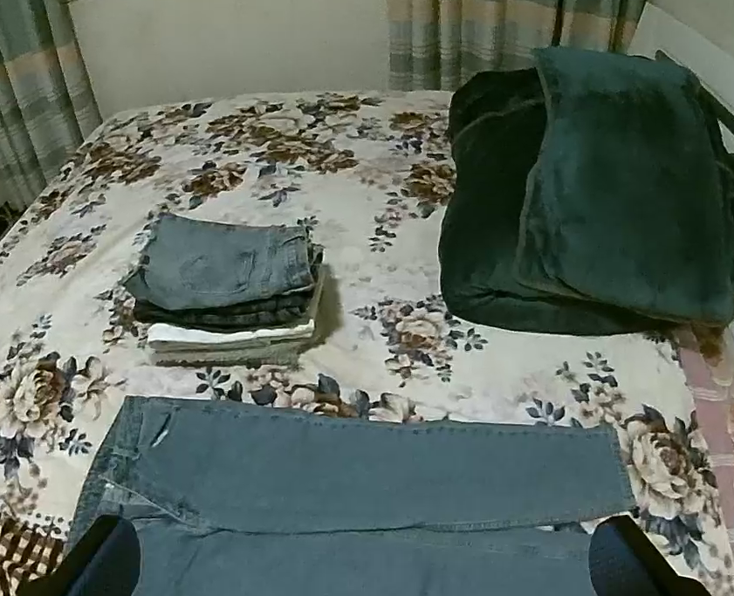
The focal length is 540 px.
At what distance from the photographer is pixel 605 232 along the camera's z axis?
2.705ft

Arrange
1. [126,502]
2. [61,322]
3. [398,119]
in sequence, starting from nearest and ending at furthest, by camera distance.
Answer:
[126,502], [61,322], [398,119]

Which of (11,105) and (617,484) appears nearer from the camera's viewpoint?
(617,484)

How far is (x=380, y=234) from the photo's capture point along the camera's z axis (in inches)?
44.51

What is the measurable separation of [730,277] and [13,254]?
161.4cm

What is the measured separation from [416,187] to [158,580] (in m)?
0.993

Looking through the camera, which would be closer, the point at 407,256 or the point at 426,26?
the point at 407,256

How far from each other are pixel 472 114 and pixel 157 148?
93.5cm

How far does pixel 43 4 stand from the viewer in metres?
1.557

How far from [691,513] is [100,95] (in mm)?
2376

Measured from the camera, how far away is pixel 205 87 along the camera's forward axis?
191.6 centimetres

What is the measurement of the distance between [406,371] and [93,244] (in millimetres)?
819

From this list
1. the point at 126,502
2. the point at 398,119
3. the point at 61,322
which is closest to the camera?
the point at 126,502

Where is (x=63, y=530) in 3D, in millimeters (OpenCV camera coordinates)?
(-459, 338, 654)

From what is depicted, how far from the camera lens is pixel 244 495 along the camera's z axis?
69.9 cm

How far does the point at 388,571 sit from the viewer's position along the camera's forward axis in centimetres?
61.7

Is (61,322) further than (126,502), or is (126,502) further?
(61,322)

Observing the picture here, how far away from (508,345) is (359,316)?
270mm

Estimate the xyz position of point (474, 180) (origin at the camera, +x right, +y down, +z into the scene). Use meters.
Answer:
(0.208, -0.232, 1.017)

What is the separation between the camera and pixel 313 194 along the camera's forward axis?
4.122ft

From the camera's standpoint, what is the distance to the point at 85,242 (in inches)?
46.29

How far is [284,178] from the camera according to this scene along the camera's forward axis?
1.314 metres

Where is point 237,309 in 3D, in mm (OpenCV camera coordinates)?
(-201, 16, 820)
